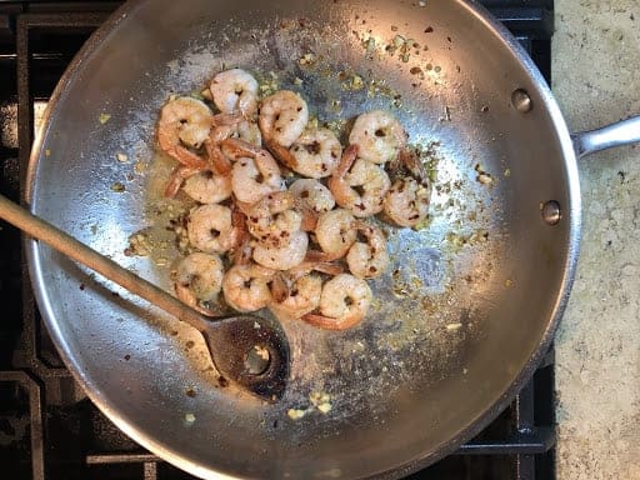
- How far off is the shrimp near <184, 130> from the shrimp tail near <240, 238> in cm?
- 7.5 centimeters
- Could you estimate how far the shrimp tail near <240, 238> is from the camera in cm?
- 72.2 centimeters
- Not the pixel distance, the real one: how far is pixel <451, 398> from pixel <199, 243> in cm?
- 18.9 centimeters
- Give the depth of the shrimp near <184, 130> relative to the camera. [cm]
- 72.0 centimeters
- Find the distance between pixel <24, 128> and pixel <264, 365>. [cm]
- 21.0 centimeters
